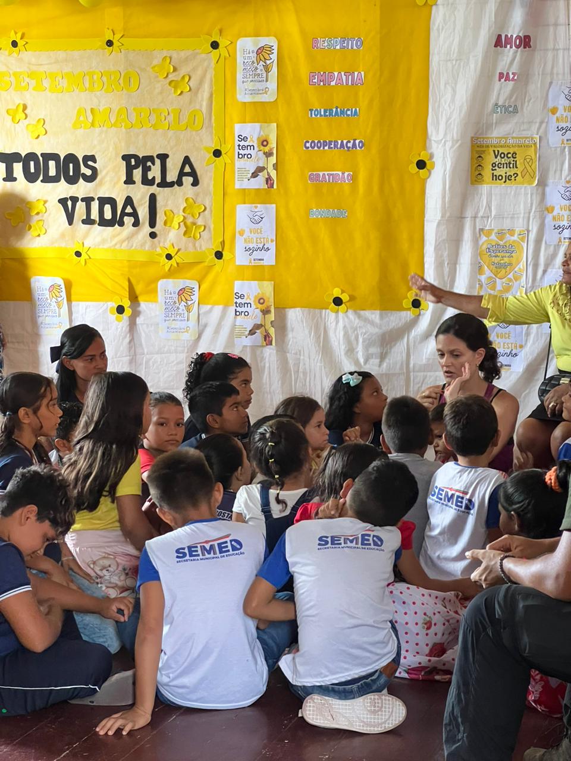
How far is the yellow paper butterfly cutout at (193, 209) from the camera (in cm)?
517.6
